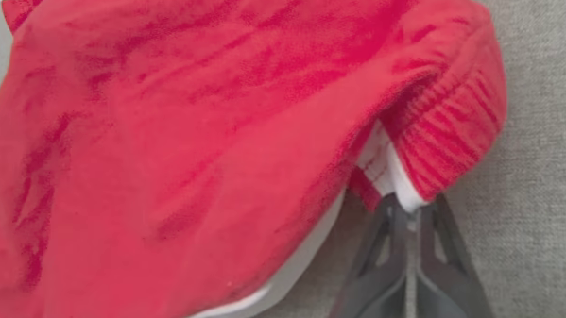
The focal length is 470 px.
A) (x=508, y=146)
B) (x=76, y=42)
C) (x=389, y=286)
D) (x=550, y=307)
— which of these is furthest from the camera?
(x=76, y=42)

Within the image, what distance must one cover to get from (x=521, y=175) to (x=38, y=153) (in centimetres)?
17.7

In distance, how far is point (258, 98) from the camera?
146mm

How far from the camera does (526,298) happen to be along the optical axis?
0.102 metres

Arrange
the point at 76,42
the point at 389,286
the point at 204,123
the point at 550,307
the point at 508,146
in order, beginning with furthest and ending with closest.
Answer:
the point at 76,42
the point at 204,123
the point at 508,146
the point at 550,307
the point at 389,286

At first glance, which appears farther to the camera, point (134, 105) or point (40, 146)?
point (40, 146)

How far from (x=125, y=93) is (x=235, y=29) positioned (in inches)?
1.95

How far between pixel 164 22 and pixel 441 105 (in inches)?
4.13

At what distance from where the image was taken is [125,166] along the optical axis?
174 millimetres

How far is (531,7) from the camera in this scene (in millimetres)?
129

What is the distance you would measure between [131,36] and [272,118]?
70mm

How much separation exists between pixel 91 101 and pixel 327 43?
0.096 meters

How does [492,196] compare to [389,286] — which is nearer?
[389,286]

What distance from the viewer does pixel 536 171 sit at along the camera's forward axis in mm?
111

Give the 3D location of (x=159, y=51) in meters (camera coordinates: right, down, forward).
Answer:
(-0.040, -0.035, 0.167)

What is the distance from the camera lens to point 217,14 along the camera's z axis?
0.153 metres

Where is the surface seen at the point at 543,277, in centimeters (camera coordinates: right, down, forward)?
(6.2, 2.9, 10.1)

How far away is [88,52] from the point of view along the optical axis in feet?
0.592

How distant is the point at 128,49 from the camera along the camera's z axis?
0.570 ft

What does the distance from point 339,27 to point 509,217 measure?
2.74 inches

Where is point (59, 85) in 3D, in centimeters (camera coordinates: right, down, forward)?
(-7.9, -2.7, 19.2)

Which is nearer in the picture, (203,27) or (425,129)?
(425,129)

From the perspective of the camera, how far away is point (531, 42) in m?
0.125
